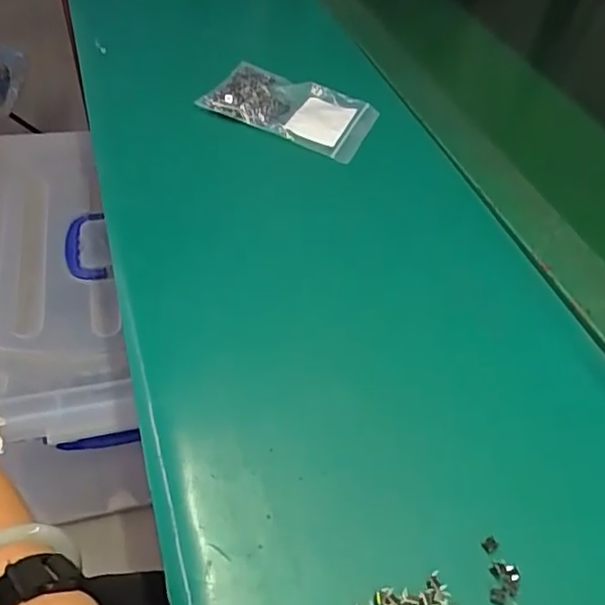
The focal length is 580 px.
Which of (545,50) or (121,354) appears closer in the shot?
(121,354)

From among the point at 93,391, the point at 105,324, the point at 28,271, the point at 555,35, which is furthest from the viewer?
the point at 555,35

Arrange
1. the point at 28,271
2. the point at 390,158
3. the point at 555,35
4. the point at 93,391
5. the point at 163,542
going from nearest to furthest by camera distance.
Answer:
the point at 163,542, the point at 390,158, the point at 93,391, the point at 28,271, the point at 555,35

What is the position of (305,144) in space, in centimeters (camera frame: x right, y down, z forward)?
(0.3, -14.3, 52.6)

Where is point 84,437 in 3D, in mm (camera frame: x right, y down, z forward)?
(-275, 171, 737)

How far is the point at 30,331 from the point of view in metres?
0.80

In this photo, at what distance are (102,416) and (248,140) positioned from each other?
0.39 metres

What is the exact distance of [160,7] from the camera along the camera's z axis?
80.4 centimetres

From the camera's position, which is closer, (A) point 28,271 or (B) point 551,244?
(B) point 551,244

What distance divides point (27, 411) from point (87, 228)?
0.34m

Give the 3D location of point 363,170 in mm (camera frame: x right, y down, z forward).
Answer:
(56, -120, 528)

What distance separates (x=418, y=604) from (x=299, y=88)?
1.512ft

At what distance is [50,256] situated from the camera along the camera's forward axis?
92.5cm

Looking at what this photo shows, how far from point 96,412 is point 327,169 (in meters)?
0.42

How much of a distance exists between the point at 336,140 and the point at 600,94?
859 mm

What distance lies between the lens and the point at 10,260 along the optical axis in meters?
0.93

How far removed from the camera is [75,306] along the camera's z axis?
0.86 metres

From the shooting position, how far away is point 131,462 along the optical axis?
941 mm

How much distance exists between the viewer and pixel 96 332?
814 millimetres

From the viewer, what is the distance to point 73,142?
1.06m

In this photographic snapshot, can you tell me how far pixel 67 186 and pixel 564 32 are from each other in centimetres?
89.7

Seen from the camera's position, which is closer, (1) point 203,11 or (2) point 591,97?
(1) point 203,11

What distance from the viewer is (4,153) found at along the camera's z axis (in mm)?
1097
